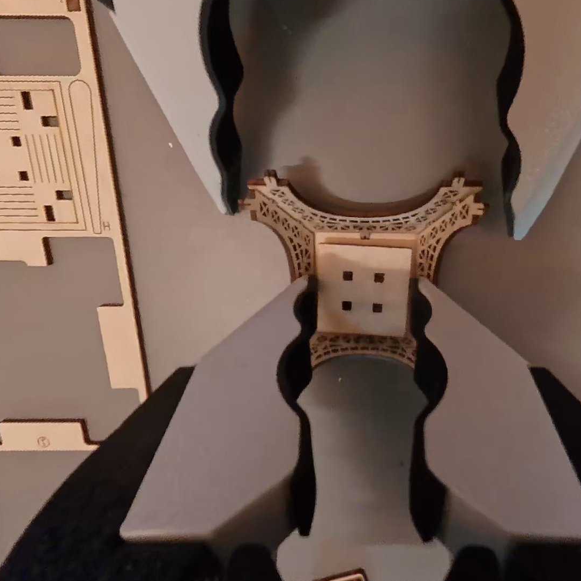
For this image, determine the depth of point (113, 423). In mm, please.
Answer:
In camera coordinates, point (113, 423) has a depth of 190 millimetres.
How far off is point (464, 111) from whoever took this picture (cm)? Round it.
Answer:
Point (464, 111) has a depth from the camera of 14 centimetres.
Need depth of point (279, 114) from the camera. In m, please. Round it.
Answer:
Point (279, 114) is at a depth of 0.16 metres.
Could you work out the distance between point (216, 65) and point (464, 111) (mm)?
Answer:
In the real scene, point (216, 65) and point (464, 111) are separated by 83 millimetres, point to point.
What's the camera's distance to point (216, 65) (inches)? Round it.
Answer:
Point (216, 65) sits 4 inches from the camera.
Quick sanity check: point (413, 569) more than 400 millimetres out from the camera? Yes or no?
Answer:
no
